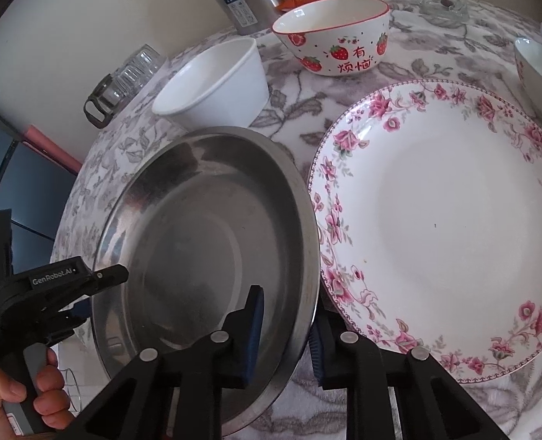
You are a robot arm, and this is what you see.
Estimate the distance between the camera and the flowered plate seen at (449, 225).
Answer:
4.0 inches
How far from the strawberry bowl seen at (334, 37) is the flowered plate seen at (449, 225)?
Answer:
6.1 inches
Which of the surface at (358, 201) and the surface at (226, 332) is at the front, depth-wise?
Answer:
The surface at (226, 332)
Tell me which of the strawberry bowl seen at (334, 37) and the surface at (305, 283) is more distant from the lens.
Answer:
The strawberry bowl seen at (334, 37)
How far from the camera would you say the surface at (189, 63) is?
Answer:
8.3 inches
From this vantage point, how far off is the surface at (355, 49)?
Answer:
5.7 inches
